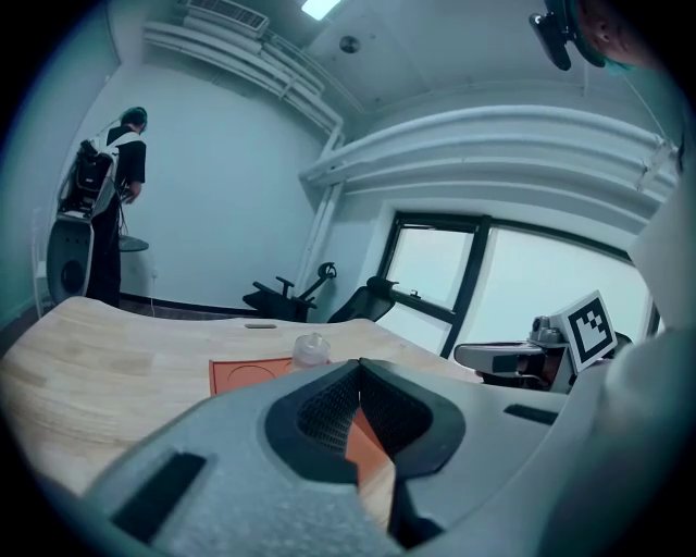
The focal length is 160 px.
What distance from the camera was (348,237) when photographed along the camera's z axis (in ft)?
5.95

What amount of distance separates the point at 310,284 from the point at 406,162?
1.59 metres

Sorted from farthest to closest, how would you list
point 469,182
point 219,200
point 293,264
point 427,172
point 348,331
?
point 293,264 → point 219,200 → point 427,172 → point 469,182 → point 348,331

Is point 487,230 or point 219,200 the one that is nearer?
point 487,230

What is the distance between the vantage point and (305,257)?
194.0cm

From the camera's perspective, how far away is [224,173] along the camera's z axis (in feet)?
4.36

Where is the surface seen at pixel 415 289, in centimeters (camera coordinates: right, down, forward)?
(61.1, 10.7, 152.2)

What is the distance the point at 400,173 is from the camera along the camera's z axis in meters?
1.36

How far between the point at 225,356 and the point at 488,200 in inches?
63.01

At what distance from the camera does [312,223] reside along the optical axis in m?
2.23

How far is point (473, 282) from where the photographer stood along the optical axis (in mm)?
1100

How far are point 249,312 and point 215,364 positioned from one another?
2.05 meters

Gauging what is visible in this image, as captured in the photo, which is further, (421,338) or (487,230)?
(421,338)

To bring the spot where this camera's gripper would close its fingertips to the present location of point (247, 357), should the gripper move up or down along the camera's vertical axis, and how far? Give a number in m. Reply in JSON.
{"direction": "down", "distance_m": 0.151}

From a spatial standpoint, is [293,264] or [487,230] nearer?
[487,230]

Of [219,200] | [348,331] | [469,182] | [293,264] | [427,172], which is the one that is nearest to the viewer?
[348,331]

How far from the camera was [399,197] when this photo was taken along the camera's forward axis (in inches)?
56.97

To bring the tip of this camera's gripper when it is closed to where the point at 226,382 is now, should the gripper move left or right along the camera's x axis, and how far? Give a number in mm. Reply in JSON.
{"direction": "left", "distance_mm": 205}

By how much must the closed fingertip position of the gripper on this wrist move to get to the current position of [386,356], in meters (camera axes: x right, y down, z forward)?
(0.131, 0.261, 0.515)

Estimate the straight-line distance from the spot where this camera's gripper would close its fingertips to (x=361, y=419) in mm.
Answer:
263

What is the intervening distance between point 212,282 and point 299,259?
1140 millimetres

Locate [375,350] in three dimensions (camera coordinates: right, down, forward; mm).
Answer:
(98, 301, 651)

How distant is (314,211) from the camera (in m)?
2.21

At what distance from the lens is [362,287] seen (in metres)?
1.55

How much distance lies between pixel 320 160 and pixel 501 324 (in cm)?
227.5

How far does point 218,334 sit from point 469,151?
1578mm

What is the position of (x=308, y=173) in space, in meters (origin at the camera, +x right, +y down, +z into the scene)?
(-0.542, -1.300, 1.793)
